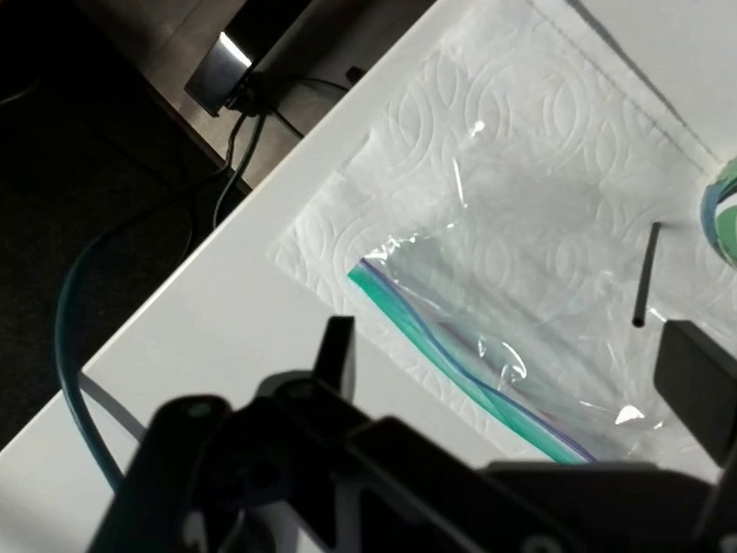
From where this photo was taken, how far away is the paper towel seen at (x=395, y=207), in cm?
The camera is 28.9 cm from the paper towel seen at (x=395, y=207).
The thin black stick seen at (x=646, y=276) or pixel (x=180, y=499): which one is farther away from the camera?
The thin black stick seen at (x=646, y=276) is the farther one.
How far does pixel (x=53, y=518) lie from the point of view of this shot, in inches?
Its depth is about 15.3 in.
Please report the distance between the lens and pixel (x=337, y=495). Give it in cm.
Depth: 9.8 cm.
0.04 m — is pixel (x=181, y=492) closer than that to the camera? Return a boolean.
False
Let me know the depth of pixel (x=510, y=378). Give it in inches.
Roughly 12.0 in from the viewpoint.
